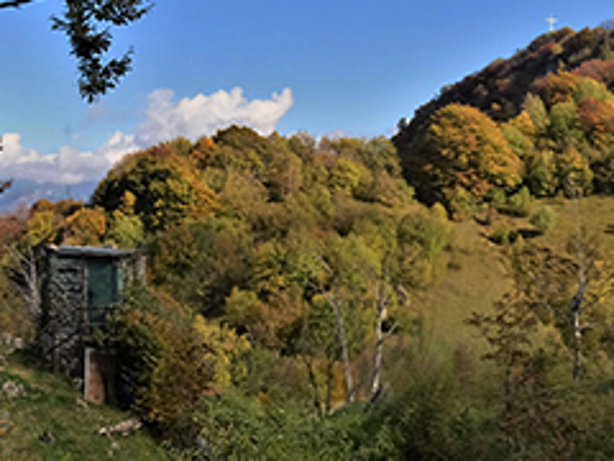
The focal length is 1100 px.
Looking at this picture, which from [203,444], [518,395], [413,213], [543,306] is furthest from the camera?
[413,213]

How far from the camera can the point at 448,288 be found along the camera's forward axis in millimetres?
53803

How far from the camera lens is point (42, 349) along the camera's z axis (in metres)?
28.7

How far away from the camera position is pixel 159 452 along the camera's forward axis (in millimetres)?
25539

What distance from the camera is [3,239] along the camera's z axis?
50404mm

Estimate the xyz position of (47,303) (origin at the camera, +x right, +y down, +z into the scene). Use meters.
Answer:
(-6.60, 1.87, 28.71)

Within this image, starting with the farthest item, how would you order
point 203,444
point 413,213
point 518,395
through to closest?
point 413,213 → point 518,395 → point 203,444

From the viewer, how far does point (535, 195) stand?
6705 centimetres

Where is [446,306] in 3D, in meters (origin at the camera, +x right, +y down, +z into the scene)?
(6.64, 3.56, 51.66)

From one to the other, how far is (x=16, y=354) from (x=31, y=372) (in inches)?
54.6

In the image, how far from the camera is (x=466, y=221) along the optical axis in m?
62.0

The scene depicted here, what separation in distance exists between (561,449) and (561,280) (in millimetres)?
20697

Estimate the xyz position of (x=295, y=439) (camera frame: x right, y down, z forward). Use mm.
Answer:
(-128, 2675, 14158)

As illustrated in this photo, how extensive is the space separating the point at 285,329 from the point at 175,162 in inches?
484

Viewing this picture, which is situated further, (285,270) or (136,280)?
(285,270)

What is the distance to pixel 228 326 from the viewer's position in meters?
41.9

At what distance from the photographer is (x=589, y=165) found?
69.9 m

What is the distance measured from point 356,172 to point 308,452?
46285 mm

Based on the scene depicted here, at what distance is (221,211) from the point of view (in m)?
51.2

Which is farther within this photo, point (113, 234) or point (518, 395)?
point (113, 234)

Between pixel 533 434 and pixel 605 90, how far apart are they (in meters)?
56.9

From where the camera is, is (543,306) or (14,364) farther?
(543,306)

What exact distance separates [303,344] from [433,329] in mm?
8799
